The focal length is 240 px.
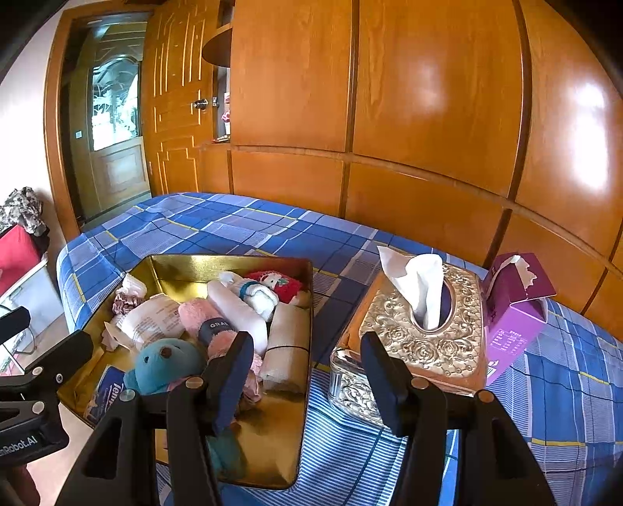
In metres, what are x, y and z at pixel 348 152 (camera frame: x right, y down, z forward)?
(0.097, -0.271, 0.491)

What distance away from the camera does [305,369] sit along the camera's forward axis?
0.218 metres

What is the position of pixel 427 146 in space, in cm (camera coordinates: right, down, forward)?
(24.9, -25.6, 39.5)

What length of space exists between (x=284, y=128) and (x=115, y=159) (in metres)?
3.209

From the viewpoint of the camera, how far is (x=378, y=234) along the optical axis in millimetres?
503

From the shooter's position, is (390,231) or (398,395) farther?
(390,231)

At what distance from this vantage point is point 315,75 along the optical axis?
0.417 meters

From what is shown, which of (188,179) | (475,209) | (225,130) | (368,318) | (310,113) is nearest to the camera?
(368,318)

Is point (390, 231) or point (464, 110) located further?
point (390, 231)

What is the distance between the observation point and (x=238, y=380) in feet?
0.289

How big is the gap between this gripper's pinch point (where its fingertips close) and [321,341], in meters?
0.153

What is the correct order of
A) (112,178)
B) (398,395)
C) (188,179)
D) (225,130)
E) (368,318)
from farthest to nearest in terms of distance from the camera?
(112,178) > (188,179) > (225,130) > (368,318) > (398,395)

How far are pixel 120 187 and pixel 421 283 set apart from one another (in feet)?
12.009

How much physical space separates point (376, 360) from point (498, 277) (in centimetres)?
21.8

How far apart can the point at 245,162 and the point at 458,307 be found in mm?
666

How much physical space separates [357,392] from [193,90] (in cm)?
157.5

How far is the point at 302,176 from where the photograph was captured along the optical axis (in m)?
0.578

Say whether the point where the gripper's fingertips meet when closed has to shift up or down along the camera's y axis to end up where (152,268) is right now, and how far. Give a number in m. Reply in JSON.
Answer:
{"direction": "up", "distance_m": 0.041}

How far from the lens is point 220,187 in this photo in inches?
29.50

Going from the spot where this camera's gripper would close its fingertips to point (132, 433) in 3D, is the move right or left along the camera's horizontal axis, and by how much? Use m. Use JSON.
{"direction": "left", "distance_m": 0.052}

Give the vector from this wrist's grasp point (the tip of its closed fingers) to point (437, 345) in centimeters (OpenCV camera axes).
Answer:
(9.1, 1.5, 1.4)

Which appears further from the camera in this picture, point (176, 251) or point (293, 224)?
point (293, 224)

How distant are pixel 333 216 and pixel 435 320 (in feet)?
1.551

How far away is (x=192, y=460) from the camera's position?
0.134 feet

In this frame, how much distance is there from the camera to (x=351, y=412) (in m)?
0.179

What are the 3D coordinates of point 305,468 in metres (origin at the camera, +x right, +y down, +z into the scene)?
(0.000, 0.168, 0.154)

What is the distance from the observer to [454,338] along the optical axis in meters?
0.146
